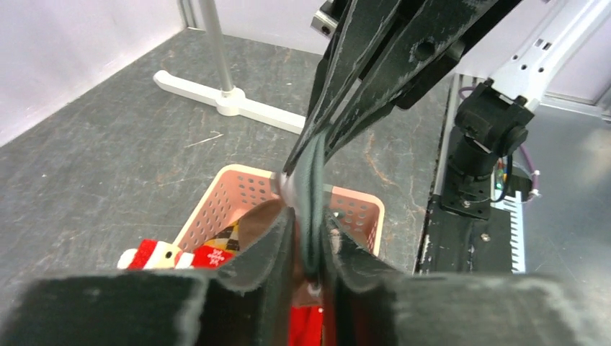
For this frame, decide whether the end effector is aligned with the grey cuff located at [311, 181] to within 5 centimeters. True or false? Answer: true
